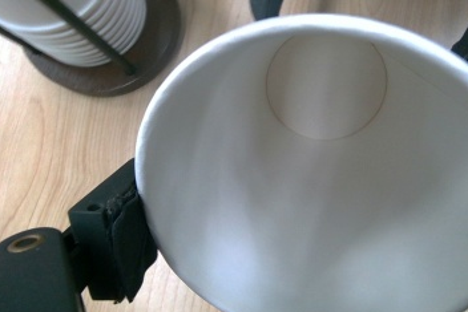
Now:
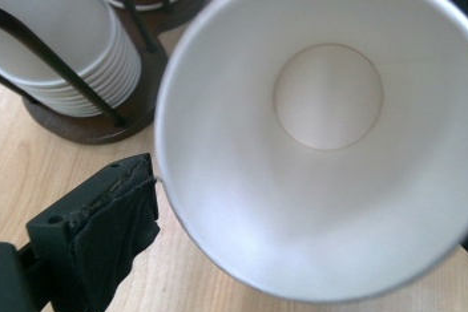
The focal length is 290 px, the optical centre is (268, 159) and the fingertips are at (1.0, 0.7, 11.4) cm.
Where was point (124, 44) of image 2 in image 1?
out of view
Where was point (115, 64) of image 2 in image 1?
[116, 1]
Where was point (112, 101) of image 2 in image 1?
[119, 46]
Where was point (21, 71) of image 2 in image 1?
[15, 13]
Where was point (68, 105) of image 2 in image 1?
[72, 53]
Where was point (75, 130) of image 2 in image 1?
[84, 82]
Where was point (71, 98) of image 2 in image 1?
[74, 45]
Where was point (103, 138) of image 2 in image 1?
[115, 89]
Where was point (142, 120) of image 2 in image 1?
[154, 66]
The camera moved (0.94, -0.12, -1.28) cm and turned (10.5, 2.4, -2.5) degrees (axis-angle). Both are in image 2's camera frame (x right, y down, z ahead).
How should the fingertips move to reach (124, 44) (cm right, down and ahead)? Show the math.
Same point in image 1: out of view, so can't triangulate
Estimated depth: about 19.0 cm
Right of the camera: about -9.6 cm
Down from the camera: about -7.6 cm
From the fingertips = (right, down, depth) - fingertips = (-9.6, -7.6, 19.0) - (1.0, 0.7, 11.4) = (-10.6, -8.3, 7.6) cm
If I closed now, would that point be between the fingertips? no
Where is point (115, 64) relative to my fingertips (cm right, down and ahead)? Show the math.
Same point in image 1: (116, 1)
Lens distortion: small
Corrected for the turn = (116, 1) rotated by (-10.5, -2.4, 2.5) degrees = (119, 56)
Parallax in y = 56 - 64 = -8 px, too small to triangulate
Estimated depth: about 18.3 cm
Right of the camera: about -9.8 cm
Down from the camera: about -6.1 cm
From the fingertips = (right, down, depth) - fingertips = (-9.8, -6.1, 18.3) - (1.0, 0.7, 11.4) = (-10.8, -6.8, 6.9) cm
If I closed now, would that point be between the fingertips? no
